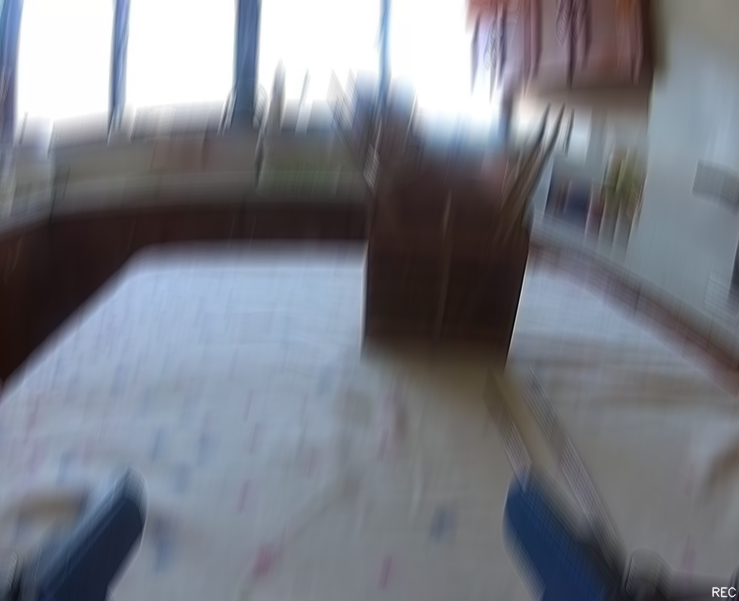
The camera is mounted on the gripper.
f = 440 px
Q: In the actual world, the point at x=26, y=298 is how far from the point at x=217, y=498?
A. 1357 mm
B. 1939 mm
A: A
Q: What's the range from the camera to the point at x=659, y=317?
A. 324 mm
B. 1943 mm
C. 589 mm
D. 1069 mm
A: C
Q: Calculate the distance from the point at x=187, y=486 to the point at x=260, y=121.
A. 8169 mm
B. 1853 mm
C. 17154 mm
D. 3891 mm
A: B
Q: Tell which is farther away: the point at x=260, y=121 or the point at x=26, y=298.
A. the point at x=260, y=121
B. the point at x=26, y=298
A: A
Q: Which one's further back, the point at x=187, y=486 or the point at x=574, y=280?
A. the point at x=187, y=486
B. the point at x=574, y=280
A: B
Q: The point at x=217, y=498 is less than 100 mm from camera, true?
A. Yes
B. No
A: B
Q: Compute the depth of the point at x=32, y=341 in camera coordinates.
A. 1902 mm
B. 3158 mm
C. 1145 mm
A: C
